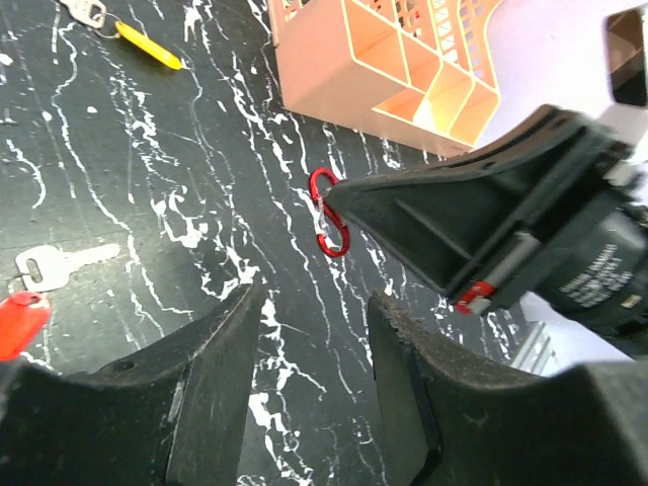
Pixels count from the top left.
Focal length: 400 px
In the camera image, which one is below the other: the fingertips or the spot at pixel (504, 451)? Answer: The spot at pixel (504, 451)
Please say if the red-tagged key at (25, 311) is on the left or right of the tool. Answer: Left
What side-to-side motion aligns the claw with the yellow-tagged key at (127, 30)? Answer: 0.13 m to the left
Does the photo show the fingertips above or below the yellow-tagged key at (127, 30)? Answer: Below
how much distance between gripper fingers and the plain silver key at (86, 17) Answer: 0.25 m
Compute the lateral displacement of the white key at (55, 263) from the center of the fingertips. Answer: 0.14 m to the left
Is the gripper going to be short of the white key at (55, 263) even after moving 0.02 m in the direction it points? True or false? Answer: True
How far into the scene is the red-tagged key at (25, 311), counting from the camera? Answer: 0.20 m
